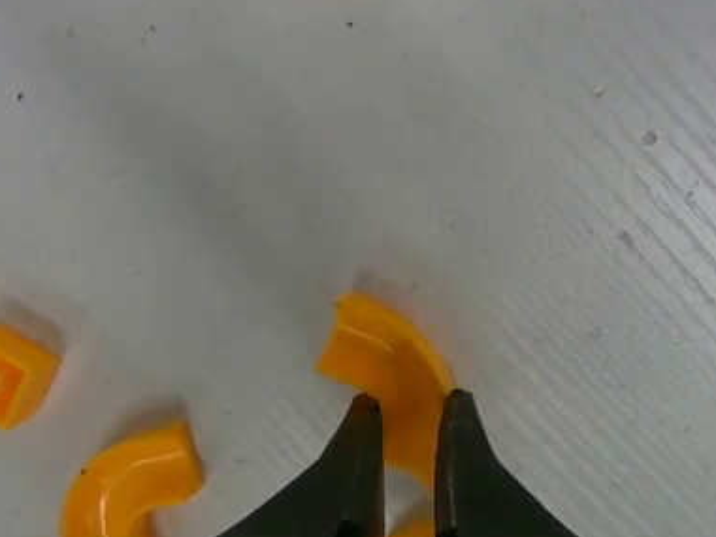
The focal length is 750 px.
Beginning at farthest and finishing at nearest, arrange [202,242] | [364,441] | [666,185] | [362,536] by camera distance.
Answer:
[202,242] → [666,185] → [364,441] → [362,536]

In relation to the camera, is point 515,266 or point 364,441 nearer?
point 364,441

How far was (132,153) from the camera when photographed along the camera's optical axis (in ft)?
0.532

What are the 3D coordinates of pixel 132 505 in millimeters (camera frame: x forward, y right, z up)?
(166, -49, -52)

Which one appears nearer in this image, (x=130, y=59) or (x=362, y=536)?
(x=362, y=536)

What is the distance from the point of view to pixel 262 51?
154mm

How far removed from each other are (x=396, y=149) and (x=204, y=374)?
64 millimetres

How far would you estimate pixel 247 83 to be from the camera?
156 mm

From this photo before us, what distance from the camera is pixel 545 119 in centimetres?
14.4

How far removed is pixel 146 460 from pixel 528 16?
12.1 centimetres

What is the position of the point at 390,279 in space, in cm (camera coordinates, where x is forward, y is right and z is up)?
(15.4, 0.7, -0.2)

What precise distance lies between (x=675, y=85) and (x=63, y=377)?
143 mm

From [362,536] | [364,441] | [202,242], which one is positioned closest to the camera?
[362,536]

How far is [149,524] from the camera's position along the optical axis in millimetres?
172

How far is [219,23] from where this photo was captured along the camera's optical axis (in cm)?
15.5

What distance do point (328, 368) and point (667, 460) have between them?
0.074 metres

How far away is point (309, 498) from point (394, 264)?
0.069m

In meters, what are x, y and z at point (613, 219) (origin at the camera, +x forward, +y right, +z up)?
(0.144, 0.051, 0.010)

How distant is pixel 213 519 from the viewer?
16.9 cm

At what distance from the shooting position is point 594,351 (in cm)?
14.7

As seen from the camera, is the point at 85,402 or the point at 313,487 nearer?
the point at 313,487

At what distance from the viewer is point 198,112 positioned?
0.519 ft

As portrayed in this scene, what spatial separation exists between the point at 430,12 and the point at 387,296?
0.186ft
